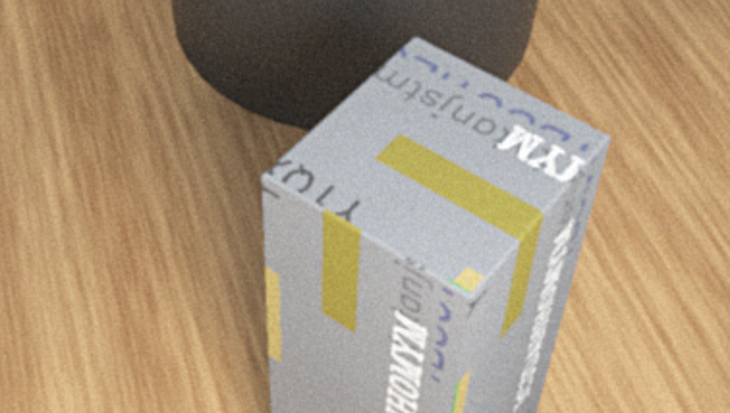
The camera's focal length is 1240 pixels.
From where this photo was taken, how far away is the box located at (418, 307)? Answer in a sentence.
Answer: It's roughly 322 millimetres from the lens.
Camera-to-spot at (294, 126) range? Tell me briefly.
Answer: 608 millimetres, roughly.
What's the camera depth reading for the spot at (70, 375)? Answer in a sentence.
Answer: The camera is 511 millimetres from the spot at (70, 375).
